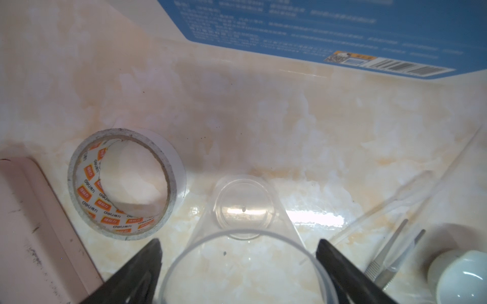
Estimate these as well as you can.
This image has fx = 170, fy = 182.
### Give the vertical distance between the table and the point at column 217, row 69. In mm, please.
0 millimetres

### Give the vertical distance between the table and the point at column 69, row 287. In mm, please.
26 millimetres

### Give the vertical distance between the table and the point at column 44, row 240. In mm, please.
25 millimetres

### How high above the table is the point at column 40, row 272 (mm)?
30 millimetres

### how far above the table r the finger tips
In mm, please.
69 millimetres

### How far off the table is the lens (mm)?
154 millimetres

